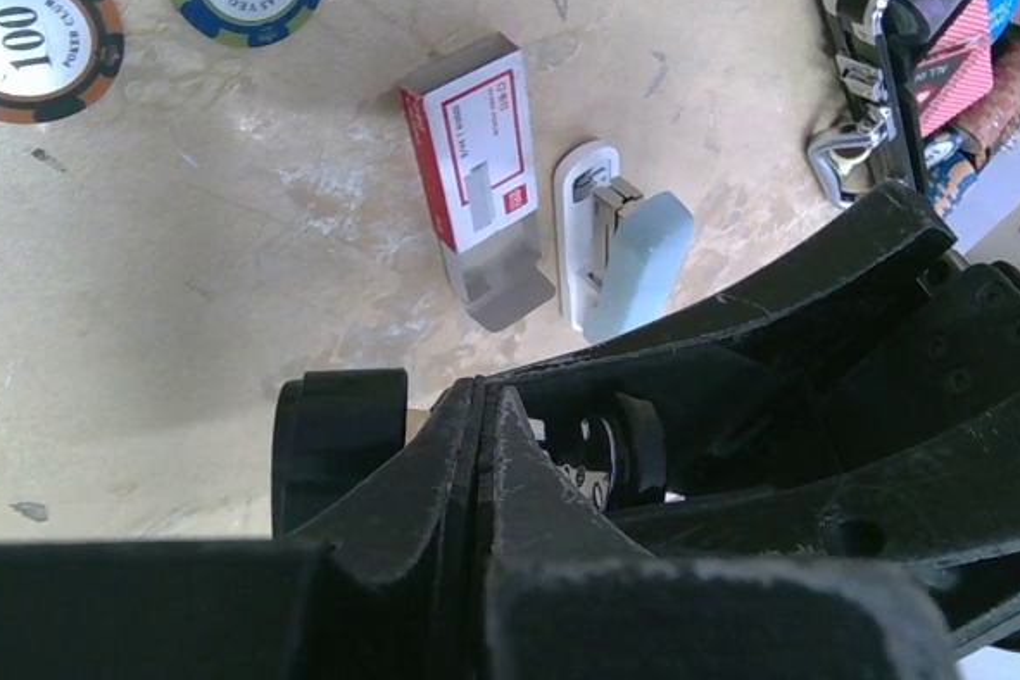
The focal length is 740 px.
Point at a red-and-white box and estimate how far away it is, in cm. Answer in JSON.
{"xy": [466, 97], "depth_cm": 22.7}
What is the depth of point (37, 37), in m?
0.158
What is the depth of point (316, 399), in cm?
14.4
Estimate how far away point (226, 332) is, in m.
0.241
